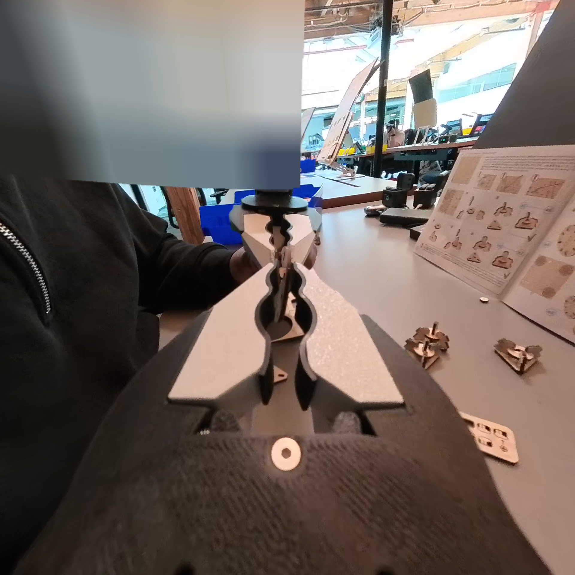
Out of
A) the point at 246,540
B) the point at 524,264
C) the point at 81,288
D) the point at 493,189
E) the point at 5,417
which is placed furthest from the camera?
the point at 493,189

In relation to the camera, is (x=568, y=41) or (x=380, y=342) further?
(x=568, y=41)

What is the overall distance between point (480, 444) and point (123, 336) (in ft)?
1.038

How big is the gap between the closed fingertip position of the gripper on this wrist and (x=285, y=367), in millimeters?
134

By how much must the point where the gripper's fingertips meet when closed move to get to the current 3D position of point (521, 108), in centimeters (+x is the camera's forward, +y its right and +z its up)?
(17.6, 31.8, 22.9)

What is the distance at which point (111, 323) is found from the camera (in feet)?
0.787

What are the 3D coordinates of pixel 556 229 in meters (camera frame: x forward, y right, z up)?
(0.250, 0.279, 0.060)

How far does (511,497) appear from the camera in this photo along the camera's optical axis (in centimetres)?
14.1

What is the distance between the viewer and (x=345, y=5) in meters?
4.351

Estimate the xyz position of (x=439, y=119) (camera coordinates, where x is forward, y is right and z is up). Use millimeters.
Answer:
(4944, 3108, 3440)

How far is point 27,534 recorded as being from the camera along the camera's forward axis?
0.437 ft

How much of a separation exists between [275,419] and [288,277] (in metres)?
0.126

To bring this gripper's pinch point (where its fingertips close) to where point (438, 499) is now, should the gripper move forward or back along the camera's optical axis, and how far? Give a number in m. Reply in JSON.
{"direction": "back", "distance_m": 0.109}

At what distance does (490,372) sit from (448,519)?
23.2cm

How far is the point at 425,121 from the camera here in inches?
91.70

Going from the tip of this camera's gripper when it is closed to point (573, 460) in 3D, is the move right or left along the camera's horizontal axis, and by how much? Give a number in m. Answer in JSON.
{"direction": "right", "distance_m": 0.180}

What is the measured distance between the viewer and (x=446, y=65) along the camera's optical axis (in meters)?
4.970

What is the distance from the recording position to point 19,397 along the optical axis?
0.147m

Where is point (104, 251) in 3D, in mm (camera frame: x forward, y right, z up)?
(270, -204, 40)

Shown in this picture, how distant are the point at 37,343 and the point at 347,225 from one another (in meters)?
0.620

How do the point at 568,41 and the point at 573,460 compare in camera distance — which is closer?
the point at 573,460

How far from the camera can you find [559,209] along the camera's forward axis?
0.250m

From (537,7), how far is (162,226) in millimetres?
8035

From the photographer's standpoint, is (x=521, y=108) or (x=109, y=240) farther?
(x=521, y=108)

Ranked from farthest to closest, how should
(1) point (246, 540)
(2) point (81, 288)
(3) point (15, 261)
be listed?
(2) point (81, 288)
(3) point (15, 261)
(1) point (246, 540)

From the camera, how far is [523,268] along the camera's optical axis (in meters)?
0.275

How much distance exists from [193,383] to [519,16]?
8.009m
